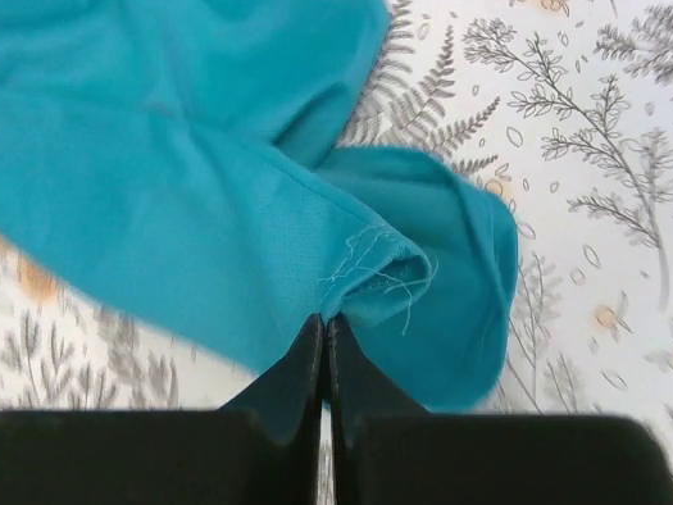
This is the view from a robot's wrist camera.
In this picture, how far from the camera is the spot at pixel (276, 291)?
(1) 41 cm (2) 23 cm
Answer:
(2) 23 cm
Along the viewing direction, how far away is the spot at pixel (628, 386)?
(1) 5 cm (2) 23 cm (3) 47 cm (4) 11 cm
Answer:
(2) 23 cm
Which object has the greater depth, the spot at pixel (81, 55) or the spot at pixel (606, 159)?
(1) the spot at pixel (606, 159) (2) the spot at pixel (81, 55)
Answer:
(2) the spot at pixel (81, 55)
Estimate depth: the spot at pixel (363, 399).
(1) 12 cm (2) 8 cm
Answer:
(2) 8 cm
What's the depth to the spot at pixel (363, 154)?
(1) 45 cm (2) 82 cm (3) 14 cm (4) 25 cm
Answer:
(4) 25 cm
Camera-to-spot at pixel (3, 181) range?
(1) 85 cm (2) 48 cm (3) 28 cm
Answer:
(3) 28 cm
